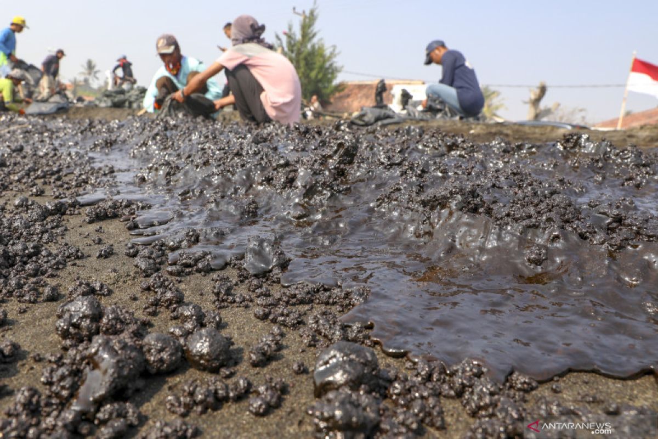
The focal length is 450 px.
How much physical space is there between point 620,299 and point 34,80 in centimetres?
1667

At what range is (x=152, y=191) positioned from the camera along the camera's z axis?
4422mm

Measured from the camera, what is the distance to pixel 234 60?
259 inches

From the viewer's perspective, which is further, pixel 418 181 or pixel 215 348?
pixel 418 181

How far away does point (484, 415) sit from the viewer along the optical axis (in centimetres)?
166

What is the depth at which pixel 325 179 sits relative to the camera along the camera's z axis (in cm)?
395

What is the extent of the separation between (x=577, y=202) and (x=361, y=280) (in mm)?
2170

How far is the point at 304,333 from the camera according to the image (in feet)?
7.06

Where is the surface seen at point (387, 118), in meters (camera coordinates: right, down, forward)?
(1.11, -1.89, 8.43)

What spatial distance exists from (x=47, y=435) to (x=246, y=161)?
3202 mm

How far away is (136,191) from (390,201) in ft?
8.32

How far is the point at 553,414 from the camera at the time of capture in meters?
1.64

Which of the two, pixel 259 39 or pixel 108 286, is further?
pixel 259 39

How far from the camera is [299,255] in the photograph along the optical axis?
118 inches

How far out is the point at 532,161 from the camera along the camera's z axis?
479 cm

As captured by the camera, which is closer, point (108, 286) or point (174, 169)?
point (108, 286)

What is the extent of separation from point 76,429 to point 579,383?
75.6 inches

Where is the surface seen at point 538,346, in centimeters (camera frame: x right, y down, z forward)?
(94, 57, 203)

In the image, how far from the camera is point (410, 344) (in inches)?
80.4

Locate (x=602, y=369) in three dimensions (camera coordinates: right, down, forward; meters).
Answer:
(1.15, 0.63, 1.89)

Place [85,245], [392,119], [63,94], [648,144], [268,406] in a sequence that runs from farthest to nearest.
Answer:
[63,94]
[392,119]
[648,144]
[85,245]
[268,406]

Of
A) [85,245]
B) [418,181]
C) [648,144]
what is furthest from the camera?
[648,144]

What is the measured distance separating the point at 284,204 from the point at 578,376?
2.53 meters
